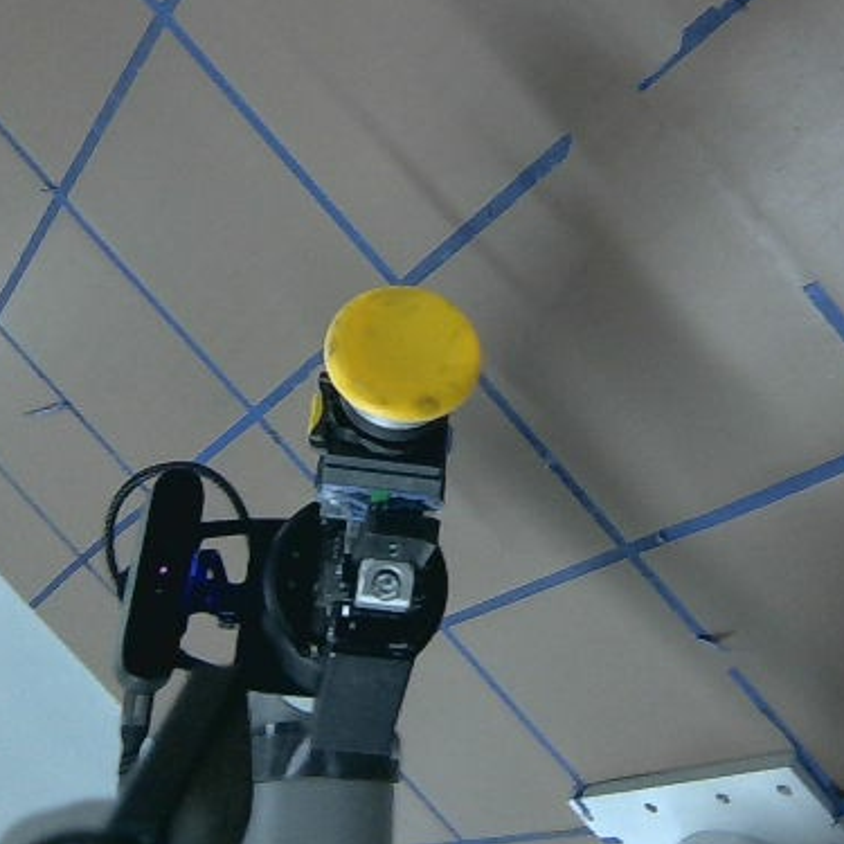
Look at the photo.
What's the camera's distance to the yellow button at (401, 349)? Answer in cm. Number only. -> 46.5
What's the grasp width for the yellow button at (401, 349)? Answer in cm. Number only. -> 7.1
